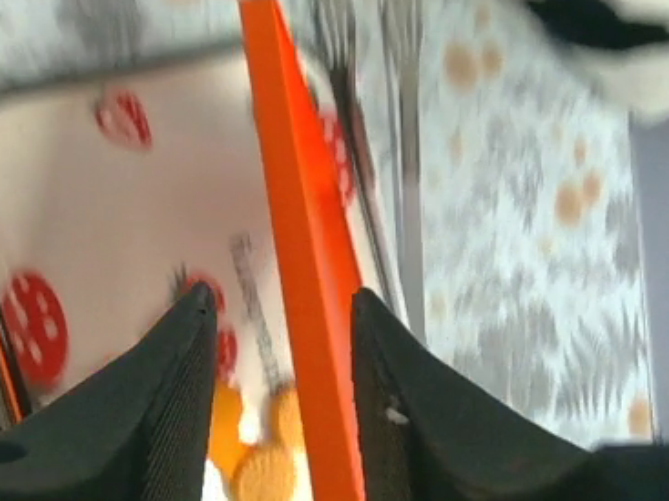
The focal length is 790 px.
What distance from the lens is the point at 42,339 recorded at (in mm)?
433

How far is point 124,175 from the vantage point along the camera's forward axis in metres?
0.464

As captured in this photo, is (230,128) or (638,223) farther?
(638,223)

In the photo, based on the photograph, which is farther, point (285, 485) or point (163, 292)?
point (285, 485)

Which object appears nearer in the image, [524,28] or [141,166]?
[141,166]

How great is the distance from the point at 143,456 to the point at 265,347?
460mm

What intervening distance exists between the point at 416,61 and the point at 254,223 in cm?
20.4

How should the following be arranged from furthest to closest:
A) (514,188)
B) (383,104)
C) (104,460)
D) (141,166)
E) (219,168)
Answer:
(514,188) → (383,104) → (219,168) → (141,166) → (104,460)

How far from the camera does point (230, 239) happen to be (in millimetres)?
512

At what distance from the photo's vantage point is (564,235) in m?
0.744

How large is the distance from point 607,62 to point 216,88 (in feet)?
1.209

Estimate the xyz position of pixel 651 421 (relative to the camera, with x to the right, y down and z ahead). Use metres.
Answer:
(0.327, 0.176, 0.838)

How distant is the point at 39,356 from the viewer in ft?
1.419

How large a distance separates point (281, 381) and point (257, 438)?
0.133 feet

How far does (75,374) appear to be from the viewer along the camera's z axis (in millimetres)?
446

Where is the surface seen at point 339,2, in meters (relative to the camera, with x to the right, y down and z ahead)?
(0.003, -0.184, 0.572)

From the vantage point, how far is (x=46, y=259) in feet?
1.427

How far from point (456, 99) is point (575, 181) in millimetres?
175

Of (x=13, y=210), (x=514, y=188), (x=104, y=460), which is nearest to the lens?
(x=104, y=460)

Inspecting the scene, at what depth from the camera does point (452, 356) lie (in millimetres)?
649

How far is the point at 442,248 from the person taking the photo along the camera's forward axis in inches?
25.20

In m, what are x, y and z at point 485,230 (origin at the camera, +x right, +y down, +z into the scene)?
(0.128, -0.018, 0.674)
